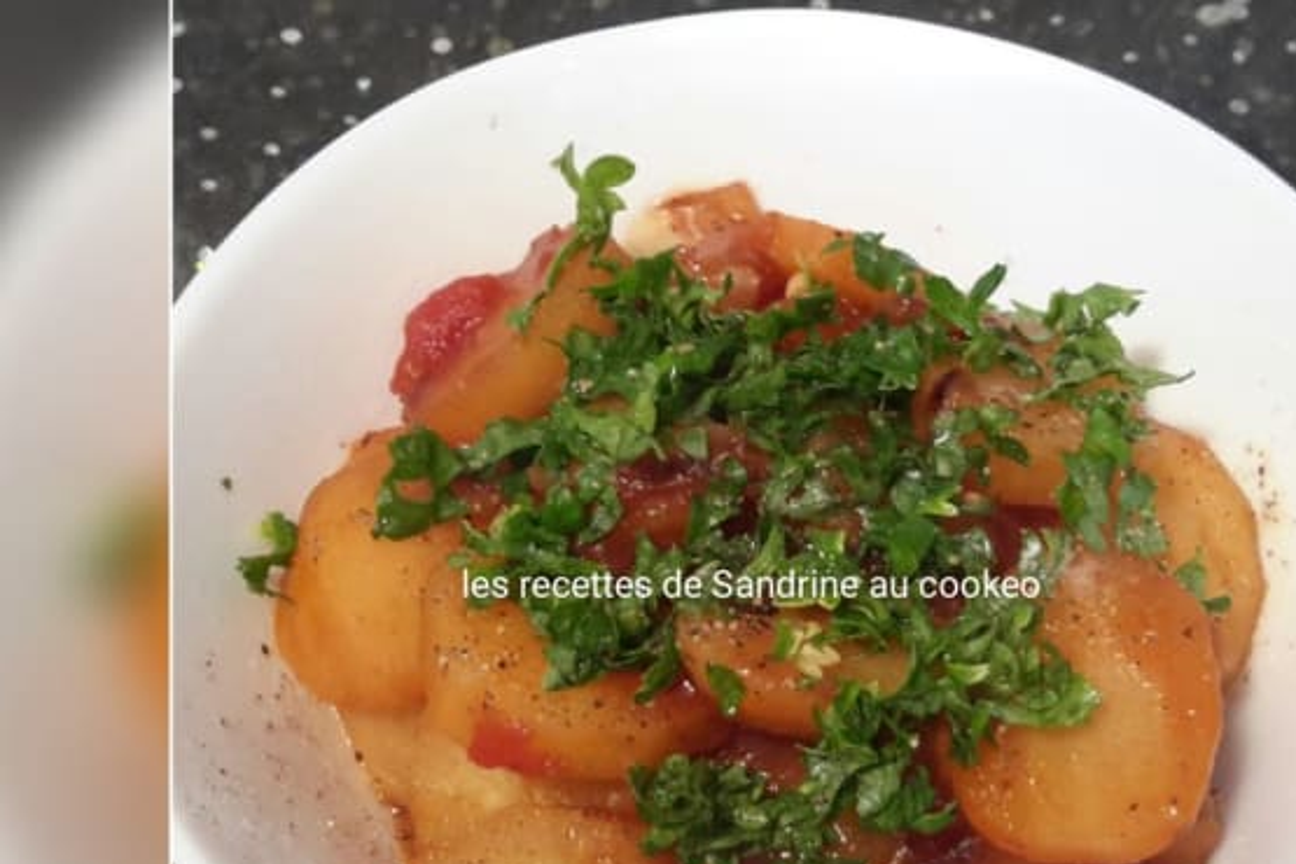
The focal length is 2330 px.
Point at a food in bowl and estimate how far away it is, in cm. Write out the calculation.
Pixel: (767, 633)
Endpoints: (241, 563), (1222, 718)
Apparent size = √((1222 - 241)² + (718 - 563)²) = 993 px
Real size ≈ 13.8 cm
Distance from the camera = focal length × real size / apparent size = 2330 × 13.8 / 993 = 32.4 cm
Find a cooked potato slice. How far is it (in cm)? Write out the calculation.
Pixel: (1122, 739)
Endpoints: (1049, 862), (1171, 577)
Apparent size = √((1171 - 1049)² + (862 - 577)²) = 310 px
Real size ≈ 4.2 cm
Distance from the camera = focal length × real size / apparent size = 2330 × 4.2 / 310 = 31.6 cm
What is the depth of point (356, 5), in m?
0.387
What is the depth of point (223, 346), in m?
0.348
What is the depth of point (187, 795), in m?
0.323
